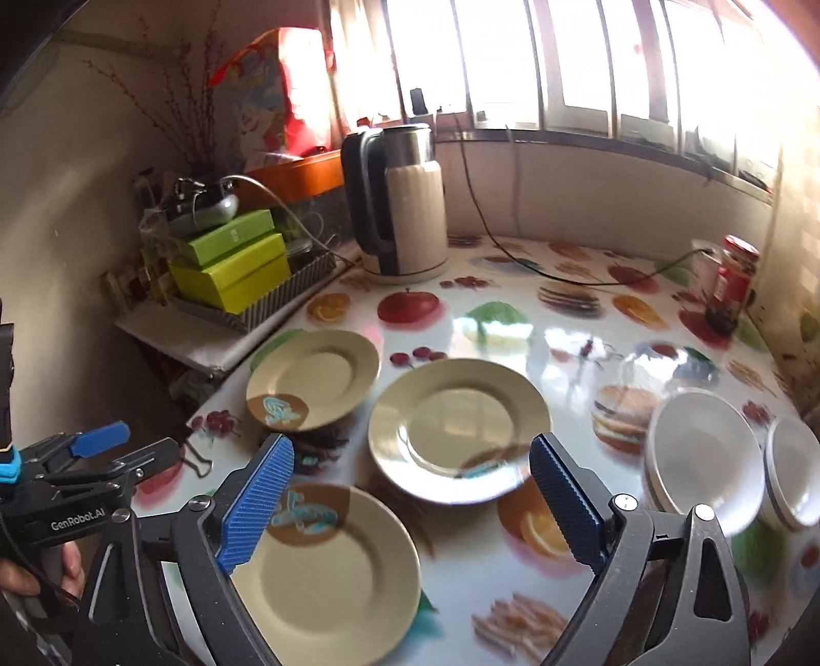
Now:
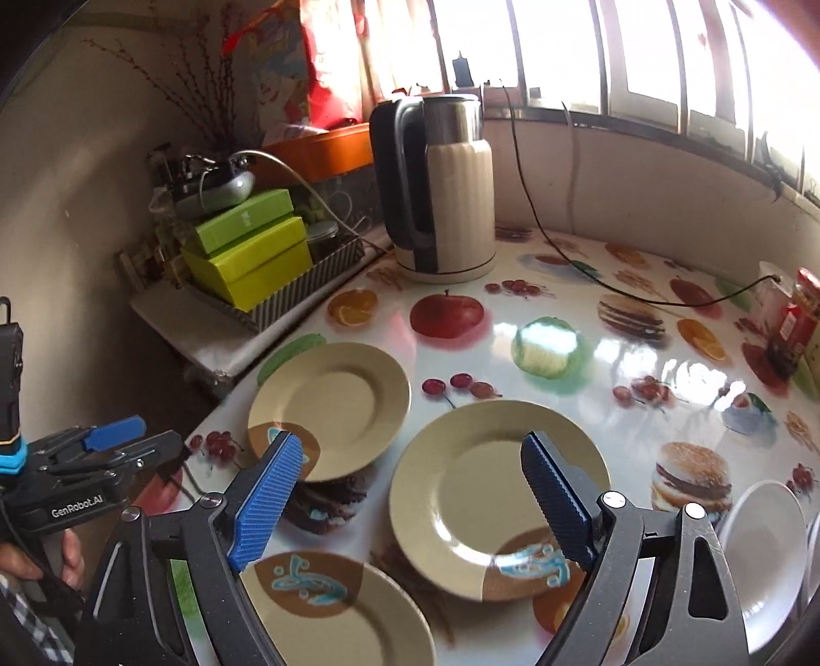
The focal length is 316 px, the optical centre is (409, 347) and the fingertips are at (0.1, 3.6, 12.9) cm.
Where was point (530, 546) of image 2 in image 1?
[488, 461]
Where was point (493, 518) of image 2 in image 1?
[456, 442]
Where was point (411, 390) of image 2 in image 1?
[380, 361]
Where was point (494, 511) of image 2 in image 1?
[457, 438]
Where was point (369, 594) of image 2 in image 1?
[357, 515]
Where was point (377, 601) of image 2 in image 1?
[364, 521]
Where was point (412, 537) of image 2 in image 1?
[390, 460]
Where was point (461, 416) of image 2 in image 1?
[423, 373]
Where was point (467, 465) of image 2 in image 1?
[431, 408]
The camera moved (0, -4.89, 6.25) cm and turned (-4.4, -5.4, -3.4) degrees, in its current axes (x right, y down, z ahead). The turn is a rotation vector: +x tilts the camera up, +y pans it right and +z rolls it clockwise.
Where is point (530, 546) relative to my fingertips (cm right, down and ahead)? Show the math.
In image 1: (488, 461)
Lens distortion: too large to triangulate
Estimated depth ≈ 15.3 cm
Right of the camera ≈ 7.3 cm
Down from the camera ≈ 12.0 cm
Offset = (right, down, depth) − fingertips = (7.3, 12.0, 15.3) − (0.1, 3.6, 12.9) = (7.2, 8.4, 2.4) cm
Would the fingertips close on that exact spot? no
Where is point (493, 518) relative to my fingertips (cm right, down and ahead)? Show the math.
In image 1: (456, 442)
Lens distortion: too large to triangulate
Estimated depth ≈ 17.6 cm
Right of the camera ≈ 5.4 cm
Down from the camera ≈ 10.9 cm
Offset = (right, down, depth) − fingertips = (5.4, 10.9, 17.6) − (0.1, 3.6, 12.9) = (5.3, 7.3, 4.7) cm
Would the fingertips close on that exact spot? no
